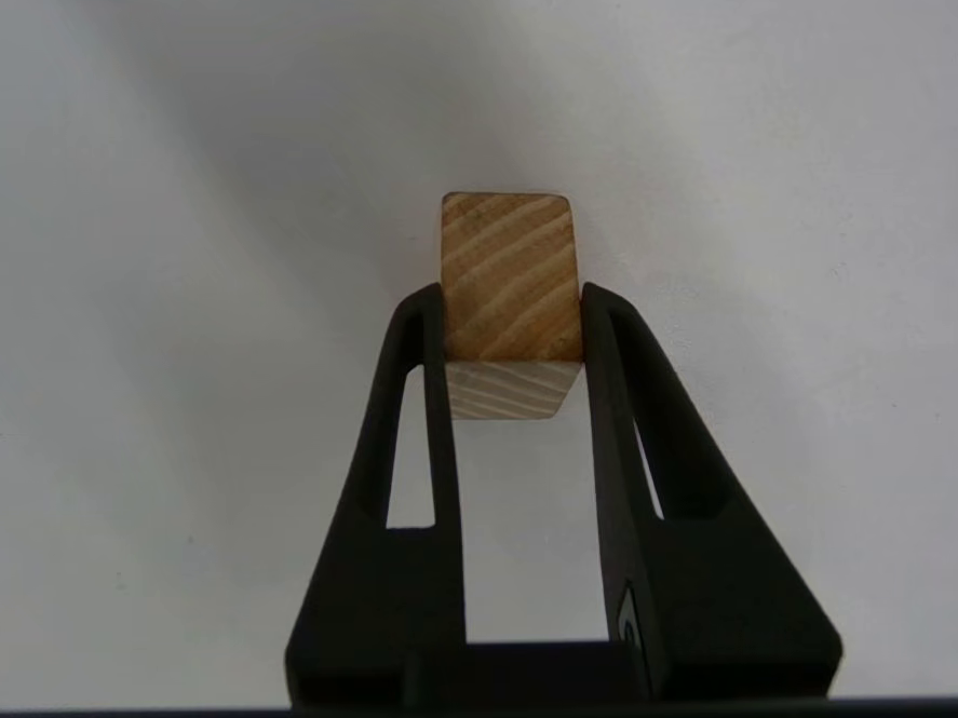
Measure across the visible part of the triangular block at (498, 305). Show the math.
True span ≈ 2.3 cm
Endpoints: (444, 308), (579, 302)
Span in pixels = sqrt((579 - 444)^2 + (308 - 302)^2) = 135 px
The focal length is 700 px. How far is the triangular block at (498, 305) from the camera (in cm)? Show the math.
Depth = focal length * true span / span in pixels = 700 * 2.3 / 135 = 11.9 cm
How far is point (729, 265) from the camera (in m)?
0.148
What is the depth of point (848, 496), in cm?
17.4
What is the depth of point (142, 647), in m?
0.168
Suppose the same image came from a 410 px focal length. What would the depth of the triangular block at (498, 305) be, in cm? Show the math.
Depth = focal length * true span / span in pixels = 410 * 2.3 / 135 = 7.0 cm
